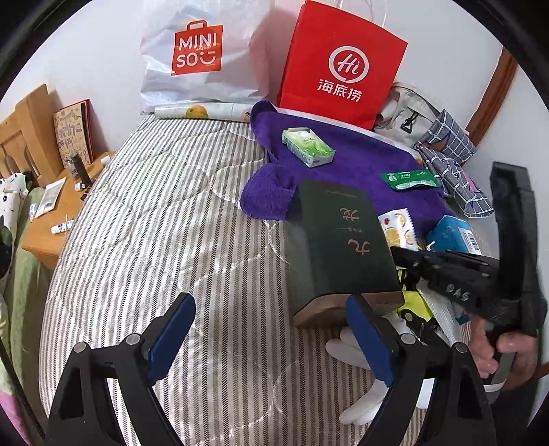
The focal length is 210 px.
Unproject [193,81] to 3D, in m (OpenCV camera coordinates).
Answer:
(-0.131, -0.263, 0.264)

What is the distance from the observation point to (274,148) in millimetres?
288

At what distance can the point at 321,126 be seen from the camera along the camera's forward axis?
33.2 cm

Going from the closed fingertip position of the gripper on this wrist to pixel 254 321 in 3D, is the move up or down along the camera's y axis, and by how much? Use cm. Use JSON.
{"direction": "down", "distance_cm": 3.5}

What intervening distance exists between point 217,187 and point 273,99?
11.44 inches

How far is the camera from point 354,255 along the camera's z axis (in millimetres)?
146

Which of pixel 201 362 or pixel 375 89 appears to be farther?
pixel 375 89

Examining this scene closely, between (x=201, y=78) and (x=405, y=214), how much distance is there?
360 mm

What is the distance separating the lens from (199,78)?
0.854 feet

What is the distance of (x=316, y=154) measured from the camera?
0.281m

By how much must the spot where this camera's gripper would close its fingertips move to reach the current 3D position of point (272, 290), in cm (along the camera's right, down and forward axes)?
(0.2, 1.2, 5.8)

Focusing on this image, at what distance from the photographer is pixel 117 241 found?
0.589ft

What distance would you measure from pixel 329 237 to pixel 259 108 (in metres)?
0.268

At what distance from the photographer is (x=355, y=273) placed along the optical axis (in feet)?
0.453

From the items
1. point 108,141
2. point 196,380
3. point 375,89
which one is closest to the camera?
point 196,380

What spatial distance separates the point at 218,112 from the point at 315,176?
20.9 cm

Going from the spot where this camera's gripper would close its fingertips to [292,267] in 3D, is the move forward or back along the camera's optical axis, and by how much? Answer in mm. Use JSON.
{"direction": "forward", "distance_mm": 58}

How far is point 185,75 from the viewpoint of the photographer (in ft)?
0.829

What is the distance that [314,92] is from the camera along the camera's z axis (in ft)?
1.141

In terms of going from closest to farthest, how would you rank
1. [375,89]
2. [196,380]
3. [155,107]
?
[196,380] < [155,107] < [375,89]

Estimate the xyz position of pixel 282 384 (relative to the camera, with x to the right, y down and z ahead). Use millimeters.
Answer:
(9, 119, 143)

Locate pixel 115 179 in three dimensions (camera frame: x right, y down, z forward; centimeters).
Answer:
(-21.2, -8.0, 22.2)

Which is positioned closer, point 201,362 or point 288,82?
point 201,362

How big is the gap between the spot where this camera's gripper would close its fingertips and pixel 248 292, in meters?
0.057

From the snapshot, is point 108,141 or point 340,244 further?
point 108,141

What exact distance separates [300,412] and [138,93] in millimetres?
692

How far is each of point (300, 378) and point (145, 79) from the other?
496mm
